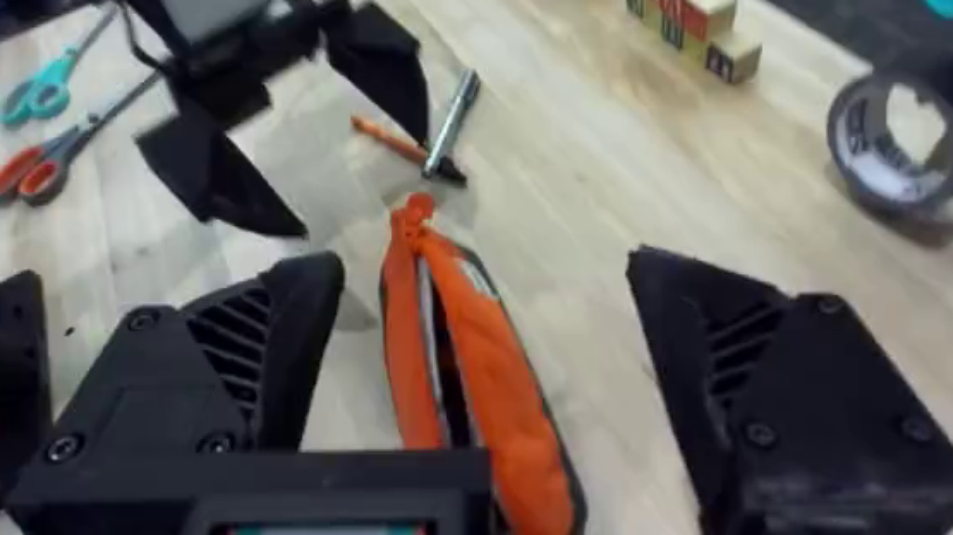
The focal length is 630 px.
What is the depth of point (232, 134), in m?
0.614
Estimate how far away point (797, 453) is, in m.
0.104
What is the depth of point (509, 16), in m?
0.650
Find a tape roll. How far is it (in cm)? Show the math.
Position in the image: (898, 184)
Endpoints: (915, 73), (937, 207)
Apparent size = √((937 - 915)² + (207 - 73)²) = 136 px
Real size ≈ 8.3 cm
Depth = focal length · real size / apparent size = 630 · 8.3 / 136 = 38.4 cm
